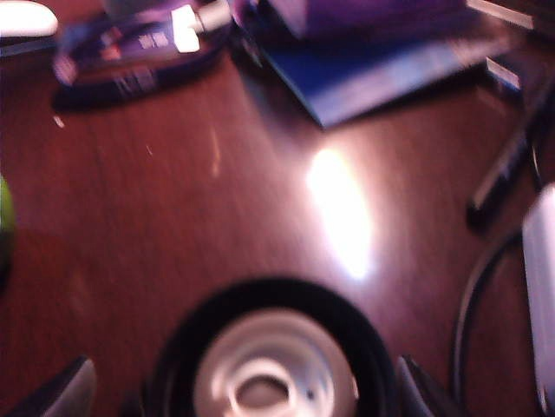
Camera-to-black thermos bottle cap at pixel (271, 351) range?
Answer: 10.5 cm from the camera.
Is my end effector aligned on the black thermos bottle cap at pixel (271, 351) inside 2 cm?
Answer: yes
